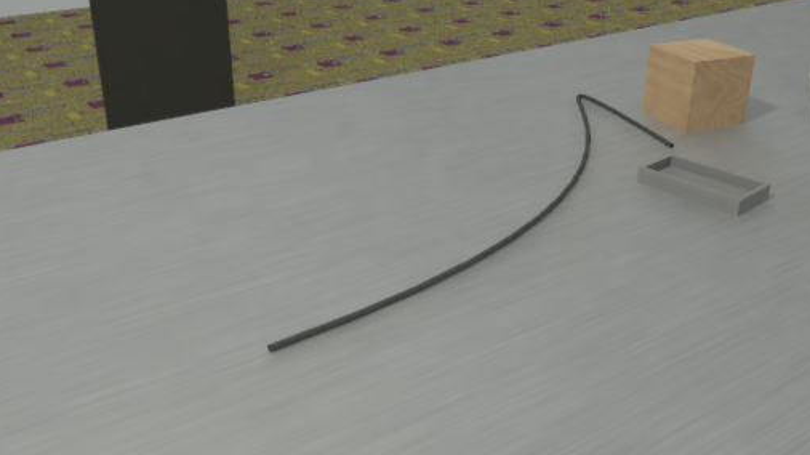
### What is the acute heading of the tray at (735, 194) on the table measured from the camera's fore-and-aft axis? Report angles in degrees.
42°

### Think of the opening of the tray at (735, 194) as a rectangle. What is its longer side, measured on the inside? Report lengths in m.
0.069 m

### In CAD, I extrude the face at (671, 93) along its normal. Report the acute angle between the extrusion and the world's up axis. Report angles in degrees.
90°

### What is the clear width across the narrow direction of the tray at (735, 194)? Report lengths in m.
0.033 m

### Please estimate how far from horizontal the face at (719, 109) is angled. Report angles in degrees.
90°

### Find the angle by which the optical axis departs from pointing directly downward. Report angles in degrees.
64°

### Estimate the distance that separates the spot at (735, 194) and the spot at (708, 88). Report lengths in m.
0.140 m

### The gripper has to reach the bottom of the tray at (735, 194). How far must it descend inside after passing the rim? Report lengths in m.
0.008 m

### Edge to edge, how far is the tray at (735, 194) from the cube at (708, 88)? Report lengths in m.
0.081 m

